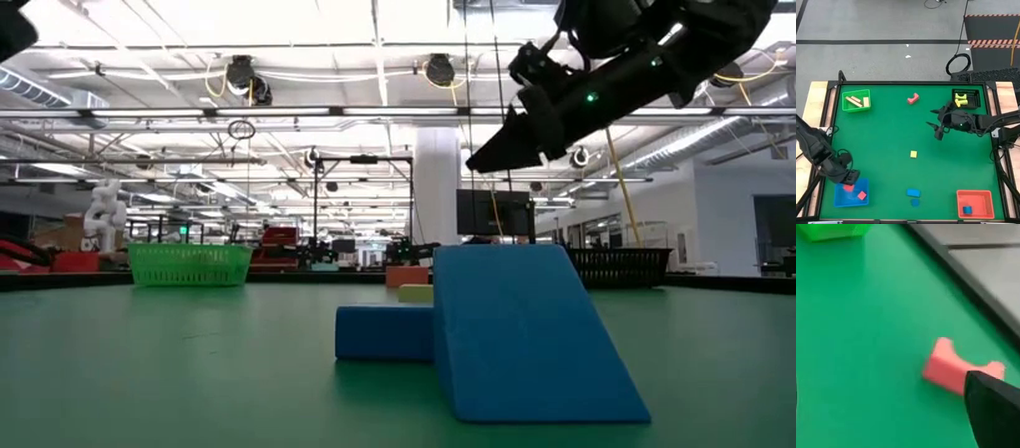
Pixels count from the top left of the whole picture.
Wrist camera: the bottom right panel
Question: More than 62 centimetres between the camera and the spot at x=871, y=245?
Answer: no

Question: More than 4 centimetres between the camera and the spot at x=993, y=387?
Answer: yes

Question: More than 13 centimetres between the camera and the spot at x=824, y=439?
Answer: yes

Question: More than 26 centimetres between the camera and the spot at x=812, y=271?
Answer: yes

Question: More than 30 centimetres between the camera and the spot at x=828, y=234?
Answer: yes

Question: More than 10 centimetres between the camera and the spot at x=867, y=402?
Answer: yes

